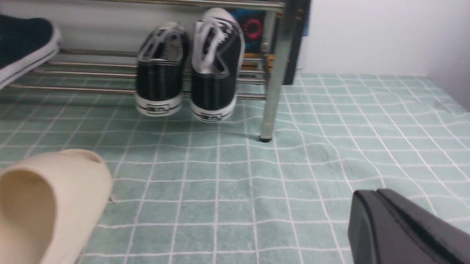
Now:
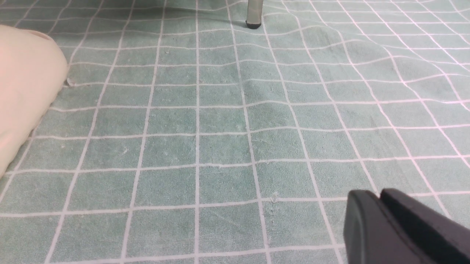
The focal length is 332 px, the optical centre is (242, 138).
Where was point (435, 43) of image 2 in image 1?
[421, 160]
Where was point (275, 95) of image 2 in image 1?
[281, 213]
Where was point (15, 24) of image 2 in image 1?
[69, 137]
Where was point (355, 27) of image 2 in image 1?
[352, 141]
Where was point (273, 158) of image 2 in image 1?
out of view
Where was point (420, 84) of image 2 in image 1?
hidden
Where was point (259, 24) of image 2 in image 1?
[270, 138]
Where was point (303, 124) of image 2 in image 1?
[303, 243]
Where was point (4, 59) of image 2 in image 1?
[70, 192]
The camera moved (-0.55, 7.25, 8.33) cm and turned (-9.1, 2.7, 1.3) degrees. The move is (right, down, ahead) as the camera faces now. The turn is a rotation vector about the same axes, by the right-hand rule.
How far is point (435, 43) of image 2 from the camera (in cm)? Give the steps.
Match in image 1: (421, 160)
Lens distortion: small
With the camera's turn undone = (421, 160) rotated by (9.1, -2.7, -1.3) degrees = (402, 103)
Disparity in y = 103 - 43 = 60 px
Pixels from centre = 103 - 138 = -35 px
Depth = (focal length * move down - pixels from centre * move ahead) / disparity = (332 * 7.25 - (-35) * 8.33) / 60 = (2407 - (-291.55)) / 60 = 2698.55 / 60 = 45.0 cm
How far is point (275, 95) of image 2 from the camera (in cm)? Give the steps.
Match in image 1: (281, 213)
Lens distortion: small
With the camera's turn undone = (281, 213) rotated by (9.1, -2.7, -1.3) degrees = (266, 158)
Disparity in y = 158 - 95 = 63 px
Pixels from centre = 158 - 138 = 20 px
Depth = (focal length * move down - pixels from centre * move ahead) / disparity = (332 * 7.25 - 20 * 8.33) / 63 = (2407 - 166.6) / 63 = 2240.4 / 63 = 35.6 cm
